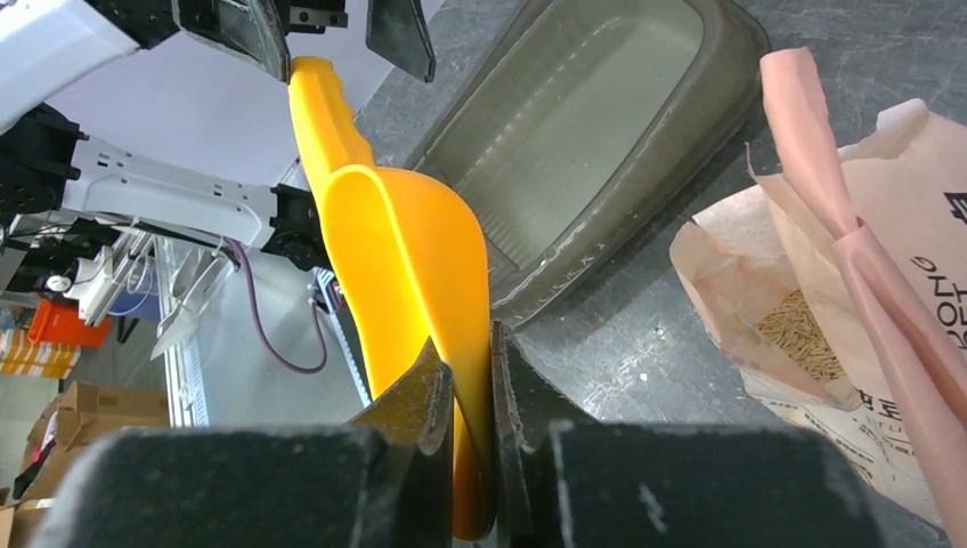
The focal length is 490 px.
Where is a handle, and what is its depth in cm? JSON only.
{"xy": [333, 147], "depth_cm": 18.6}
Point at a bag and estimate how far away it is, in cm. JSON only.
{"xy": [834, 240], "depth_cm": 13.7}
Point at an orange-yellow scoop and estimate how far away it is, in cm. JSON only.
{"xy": [400, 228], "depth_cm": 12.8}
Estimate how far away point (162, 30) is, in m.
0.346
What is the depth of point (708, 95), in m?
0.363
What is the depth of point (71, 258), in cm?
133.5
